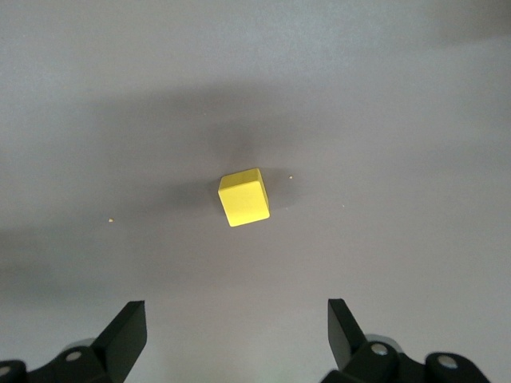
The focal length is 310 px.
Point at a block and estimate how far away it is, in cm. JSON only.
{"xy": [245, 199], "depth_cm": 35.3}
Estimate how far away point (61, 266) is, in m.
0.448
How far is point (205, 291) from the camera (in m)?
0.463
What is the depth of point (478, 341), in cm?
49.9
